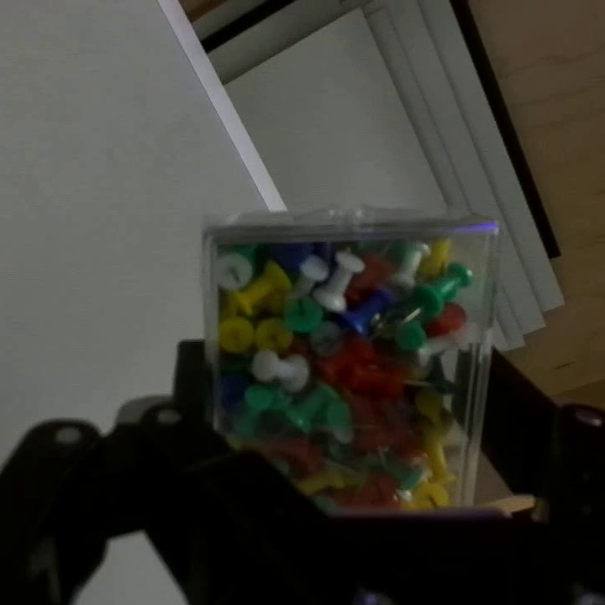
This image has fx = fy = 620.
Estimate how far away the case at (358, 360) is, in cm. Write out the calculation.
Real size: about 6.8 cm
Opposite edges: (207, 357), (488, 364)
Apparent size = sqrt((488 - 207)^2 + (364 - 357)^2) = 281 px
Distance from the camera = focal length * real size / apparent size = 620 * 6.8 / 281 = 15.0 cm
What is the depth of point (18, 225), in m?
0.272
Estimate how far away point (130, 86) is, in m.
0.243
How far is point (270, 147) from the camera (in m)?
0.376
